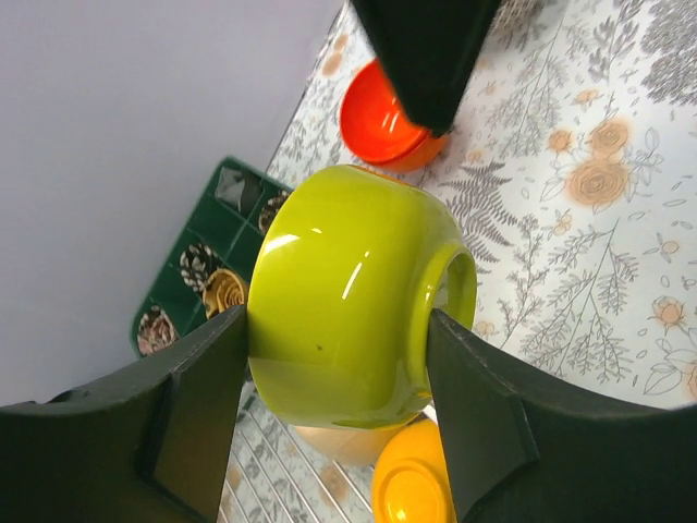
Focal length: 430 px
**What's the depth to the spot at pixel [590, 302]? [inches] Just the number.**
12.8

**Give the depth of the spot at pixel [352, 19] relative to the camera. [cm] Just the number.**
66.1

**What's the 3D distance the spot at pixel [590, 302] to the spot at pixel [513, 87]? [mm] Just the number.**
235

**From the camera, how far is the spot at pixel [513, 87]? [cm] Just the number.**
43.1

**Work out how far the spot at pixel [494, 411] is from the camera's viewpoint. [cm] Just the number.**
8.1

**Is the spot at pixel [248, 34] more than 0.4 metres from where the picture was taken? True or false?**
True

